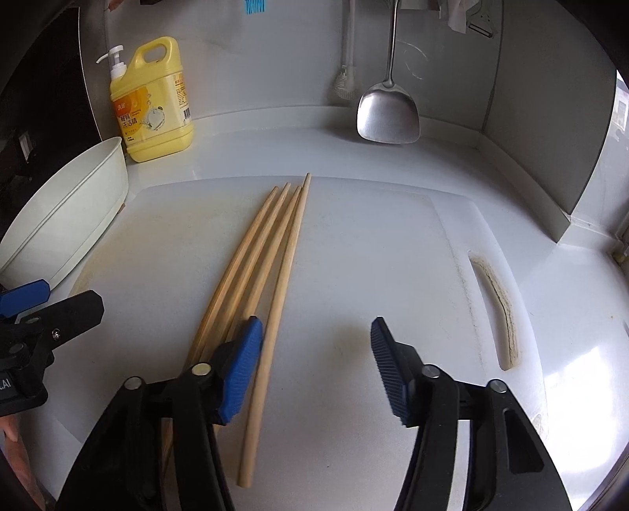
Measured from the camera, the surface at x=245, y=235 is 17.2cm away.
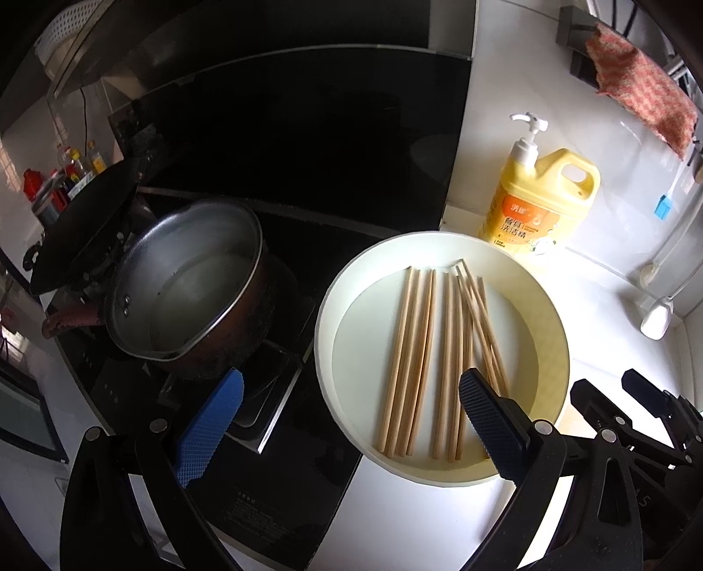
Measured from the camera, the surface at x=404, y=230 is 41.4cm away.
